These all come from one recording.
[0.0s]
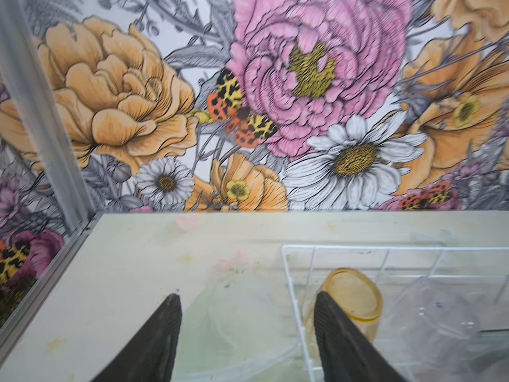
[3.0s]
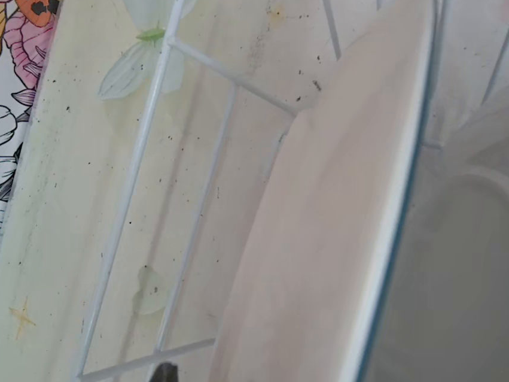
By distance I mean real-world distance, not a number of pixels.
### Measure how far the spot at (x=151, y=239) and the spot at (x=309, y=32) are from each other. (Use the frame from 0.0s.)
0.470 m

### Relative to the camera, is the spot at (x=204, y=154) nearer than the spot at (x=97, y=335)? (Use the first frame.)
No

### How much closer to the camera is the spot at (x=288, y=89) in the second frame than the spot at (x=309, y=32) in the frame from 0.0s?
0.104 m

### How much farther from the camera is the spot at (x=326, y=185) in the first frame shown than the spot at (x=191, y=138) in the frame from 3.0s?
0.255 m

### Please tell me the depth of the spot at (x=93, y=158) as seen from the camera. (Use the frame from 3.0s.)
0.327 m

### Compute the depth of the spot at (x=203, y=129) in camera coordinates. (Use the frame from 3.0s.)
0.290 m

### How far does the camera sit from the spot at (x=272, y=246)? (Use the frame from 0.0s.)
0.448 m

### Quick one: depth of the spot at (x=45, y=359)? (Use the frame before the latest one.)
0.267 m

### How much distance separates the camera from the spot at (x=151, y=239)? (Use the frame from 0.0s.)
0.432 m

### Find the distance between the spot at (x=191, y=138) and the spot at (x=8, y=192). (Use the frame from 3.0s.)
0.221 m

